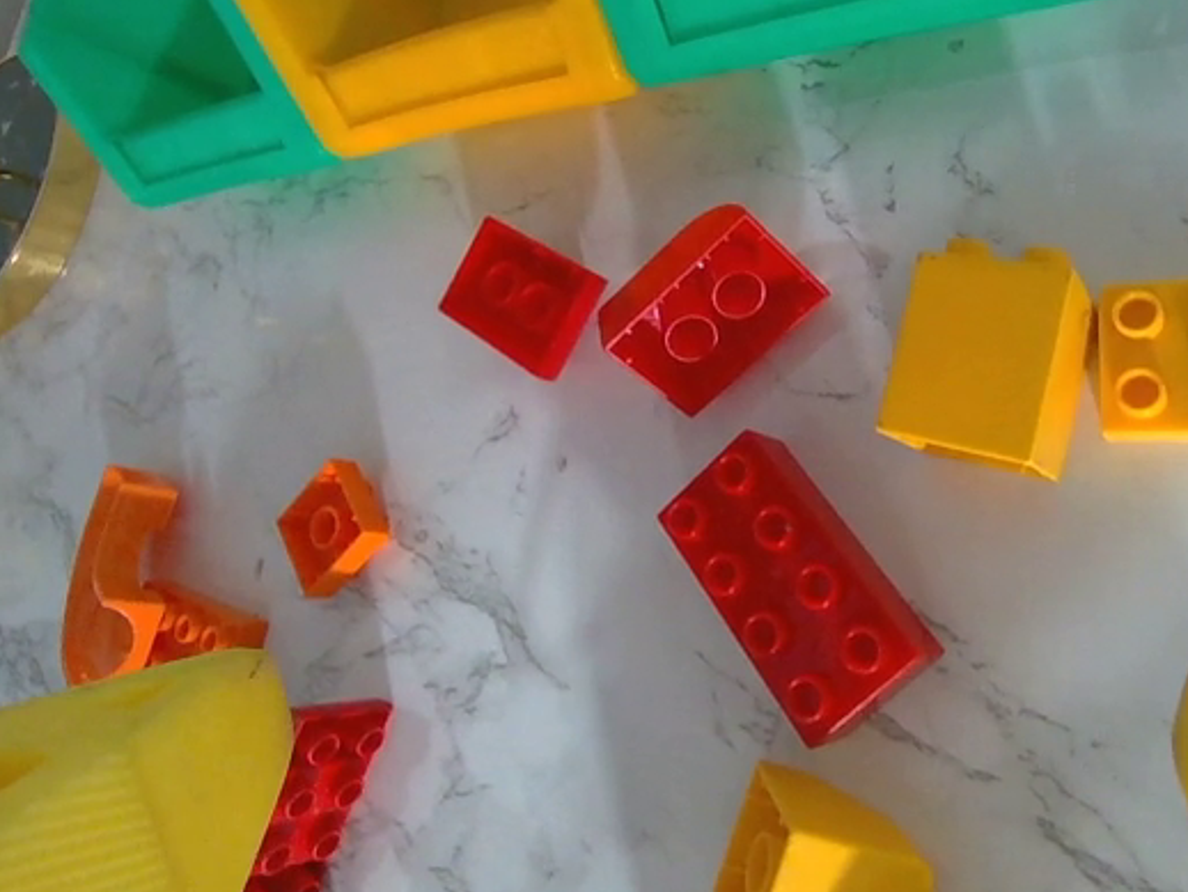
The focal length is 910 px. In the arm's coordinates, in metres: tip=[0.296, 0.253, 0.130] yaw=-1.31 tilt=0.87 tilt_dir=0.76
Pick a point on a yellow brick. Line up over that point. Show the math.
Yellow brick: at (985, 384)
Spot straight below the gripper: (1004, 676)
Gap right in the picture ≈ 0.009 m, ignoring height (the point only appears left of the landing spot because of the viewpoint)
Gap up in the picture ≈ 0.054 m
Picture right, in the arm's axes = (cos(yaw), sin(yaw)) = (cos(-1.31), sin(-1.31)) = (0.258, -0.966)
Picture up, in the arm's axes = (-sin(yaw), cos(yaw)) = (0.966, 0.258)
Move = gap right × picture right + gap up × picture up = 0.009 × (0.258, -0.966) + 0.054 × (0.966, 0.258) = (0.054, 0.005) m
Target = tip + move = (0.296, 0.253) + (0.054, 0.005) = (0.350, 0.258) m
Distance to move = √(0.054² + 0.005²) = 0.054 m
Lined up to begin with (within 0.02 m)? 0.054 ≥ 0.02, so no
